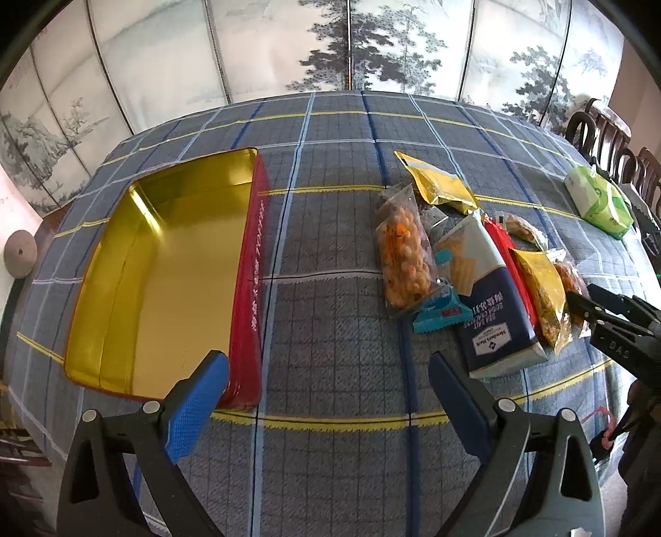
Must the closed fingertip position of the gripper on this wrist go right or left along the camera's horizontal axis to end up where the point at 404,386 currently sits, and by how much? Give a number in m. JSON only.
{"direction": "right", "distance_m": 0.051}

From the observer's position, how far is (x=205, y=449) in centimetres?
13.7

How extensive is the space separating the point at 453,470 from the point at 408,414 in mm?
56

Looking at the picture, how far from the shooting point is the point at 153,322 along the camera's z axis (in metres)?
0.191

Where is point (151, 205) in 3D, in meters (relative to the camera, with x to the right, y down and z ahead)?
(-0.228, -0.096, 0.258)

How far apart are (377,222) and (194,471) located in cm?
26.1

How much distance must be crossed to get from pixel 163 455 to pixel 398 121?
1.509 ft

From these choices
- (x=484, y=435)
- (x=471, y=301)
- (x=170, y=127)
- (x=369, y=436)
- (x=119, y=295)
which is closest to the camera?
(x=484, y=435)

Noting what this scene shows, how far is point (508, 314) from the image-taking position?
0.136 metres

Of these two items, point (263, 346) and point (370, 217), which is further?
point (370, 217)

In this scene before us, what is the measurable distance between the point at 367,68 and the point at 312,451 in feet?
3.469

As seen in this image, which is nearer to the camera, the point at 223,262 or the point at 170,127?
the point at 223,262

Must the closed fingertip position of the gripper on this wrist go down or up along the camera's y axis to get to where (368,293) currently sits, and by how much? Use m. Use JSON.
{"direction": "up", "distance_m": 0.025}

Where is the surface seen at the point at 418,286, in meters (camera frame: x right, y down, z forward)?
(0.058, 0.004, 0.158)

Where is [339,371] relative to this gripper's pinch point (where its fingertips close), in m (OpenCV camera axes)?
(0.007, 0.026, 0.033)

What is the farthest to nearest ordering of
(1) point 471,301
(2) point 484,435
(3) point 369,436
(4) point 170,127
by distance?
(4) point 170,127 → (1) point 471,301 → (3) point 369,436 → (2) point 484,435

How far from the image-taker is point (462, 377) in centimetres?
7.9

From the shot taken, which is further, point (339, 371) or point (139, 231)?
point (139, 231)

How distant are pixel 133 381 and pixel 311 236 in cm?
21.1

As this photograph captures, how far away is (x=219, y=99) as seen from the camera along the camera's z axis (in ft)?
2.558

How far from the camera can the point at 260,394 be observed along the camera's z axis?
0.516 feet

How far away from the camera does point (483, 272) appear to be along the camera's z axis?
15.6cm

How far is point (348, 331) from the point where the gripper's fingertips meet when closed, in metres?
0.050

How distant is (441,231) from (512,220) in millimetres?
98

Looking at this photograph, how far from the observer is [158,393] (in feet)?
0.520

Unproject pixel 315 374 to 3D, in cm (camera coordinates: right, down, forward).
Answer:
(-1.0, 6.3, 16.4)

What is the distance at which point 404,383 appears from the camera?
15.7cm
